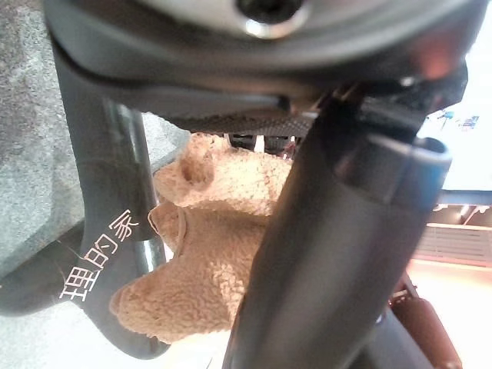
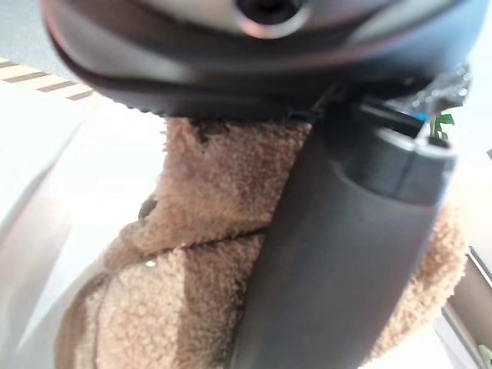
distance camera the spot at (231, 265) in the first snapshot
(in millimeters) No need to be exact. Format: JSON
{"estimate_mm": 97}
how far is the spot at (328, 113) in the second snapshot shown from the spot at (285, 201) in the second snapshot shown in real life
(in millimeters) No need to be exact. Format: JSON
{"estimate_mm": 27}
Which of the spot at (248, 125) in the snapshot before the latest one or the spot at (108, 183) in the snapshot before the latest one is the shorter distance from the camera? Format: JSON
{"estimate": "spot at (248, 125) in the snapshot before the latest one"}
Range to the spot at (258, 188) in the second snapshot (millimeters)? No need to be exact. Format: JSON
{"estimate_mm": 73}
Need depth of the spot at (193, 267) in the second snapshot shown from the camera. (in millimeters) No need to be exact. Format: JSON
{"estimate_mm": 75}
